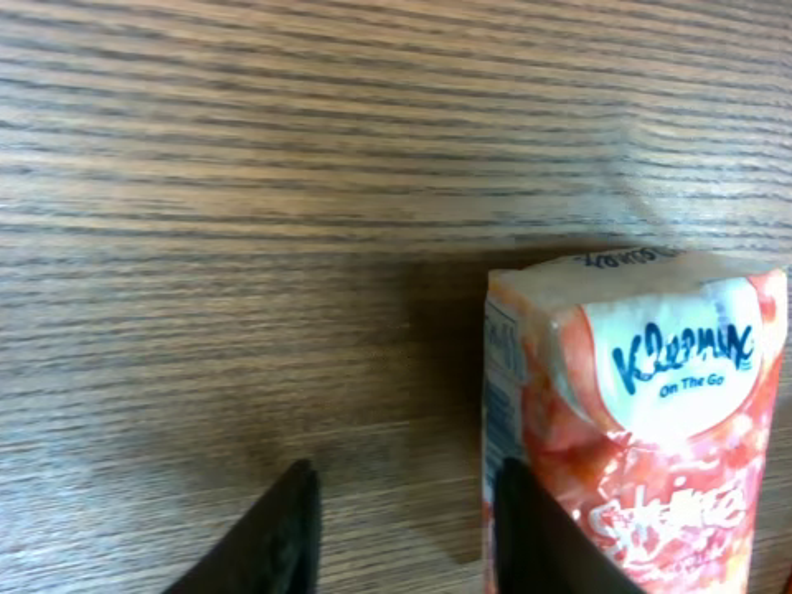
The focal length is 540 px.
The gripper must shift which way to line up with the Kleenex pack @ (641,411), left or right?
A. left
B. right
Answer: B
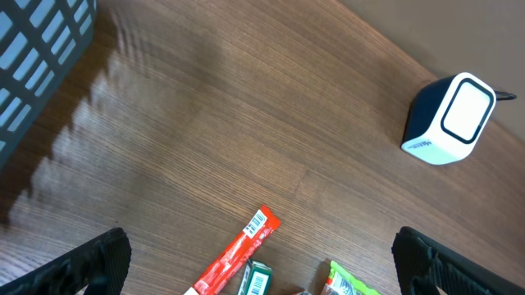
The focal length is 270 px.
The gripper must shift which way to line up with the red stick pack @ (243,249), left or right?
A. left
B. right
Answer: A
